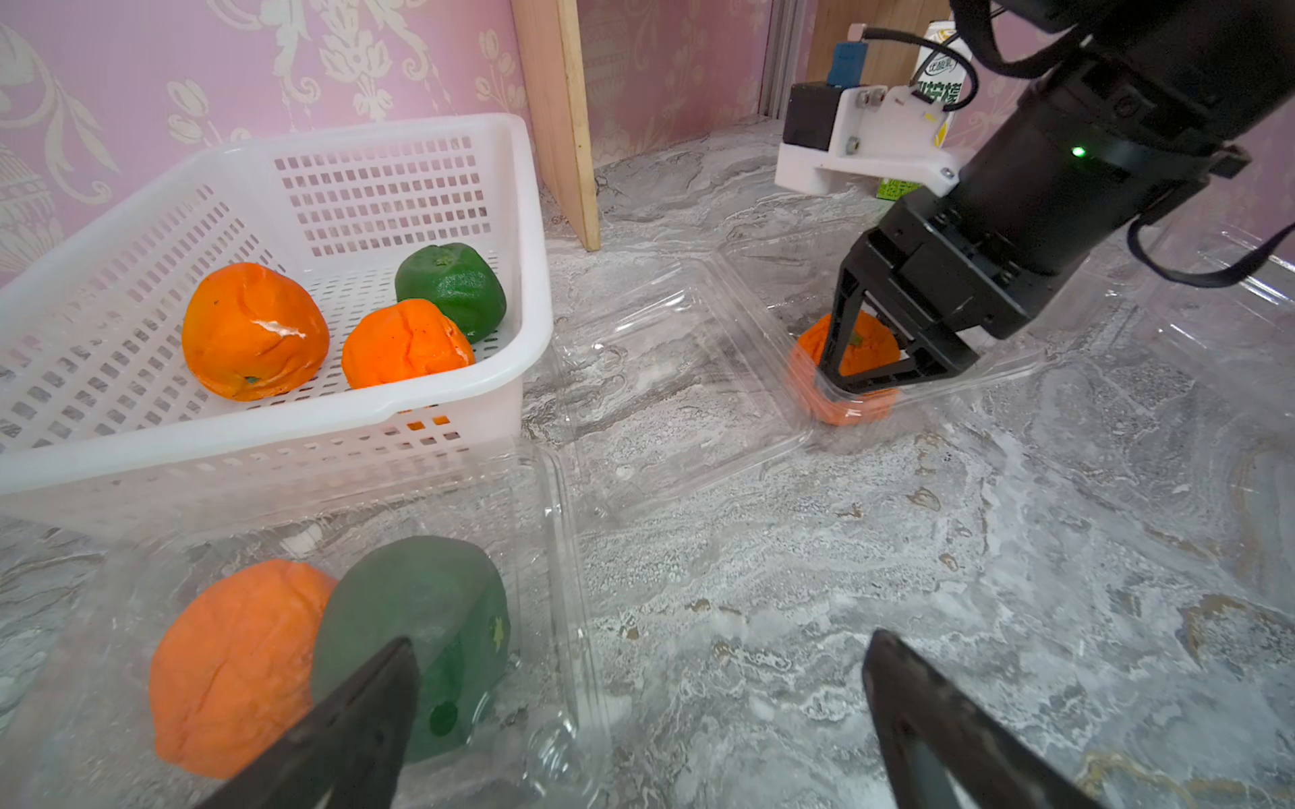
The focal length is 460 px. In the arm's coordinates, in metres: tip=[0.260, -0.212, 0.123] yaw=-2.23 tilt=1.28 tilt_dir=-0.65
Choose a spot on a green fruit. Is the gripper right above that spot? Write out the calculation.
Green fruit: at (420, 616)
Where the gripper would land: (650, 770)
Gap right in the image ≈ -0.077 m
Gap up in the image ≈ 0.030 m
Image right, in the arm's axes = (cos(yaw), sin(yaw)) = (cos(-2.23), sin(-2.23)) = (-0.612, -0.790)
Image up, in the arm's axes = (-sin(yaw), cos(yaw)) = (0.790, -0.612)
Move = gap right × image right + gap up × image up = -0.077 × (-0.612, -0.790) + 0.030 × (0.790, -0.612) = (0.071, 0.042) m
Target = tip + move = (0.260, -0.212) + (0.071, 0.042) = (0.331, -0.170) m
Length of the move = √(0.071² + 0.042²) = 0.082 m
Lined up (within 0.02 m)? 0.082 ≥ 0.02, so no
